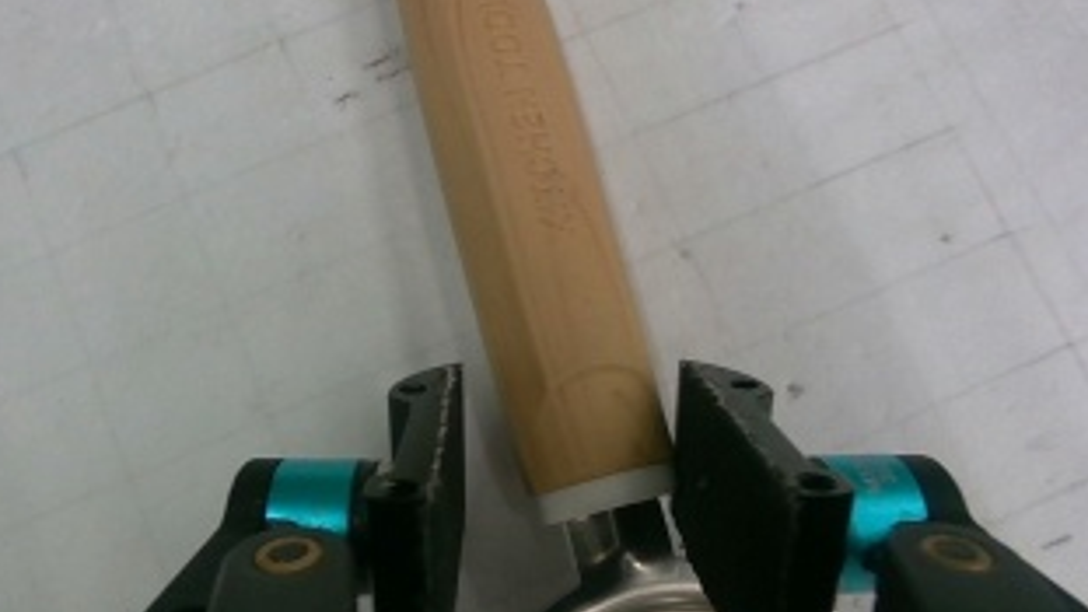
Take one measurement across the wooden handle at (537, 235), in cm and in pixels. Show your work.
Actual size ≈ 1.8 cm
Edges: (464, 256), (606, 216)
Apparent size = √((606 − 464)² + (256 − 216)²) = 148 px
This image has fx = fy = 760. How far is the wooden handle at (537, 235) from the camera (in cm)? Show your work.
Depth = focal length × actual size ÷ apparent size = 760 × 1.8 ÷ 148 = 9.2 cm
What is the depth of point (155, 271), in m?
0.122
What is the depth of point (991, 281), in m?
0.119
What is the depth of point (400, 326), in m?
0.120
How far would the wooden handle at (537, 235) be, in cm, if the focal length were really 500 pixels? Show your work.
Depth = focal length × actual size ÷ apparent size = 500 × 1.8 ÷ 148 = 6.1 cm
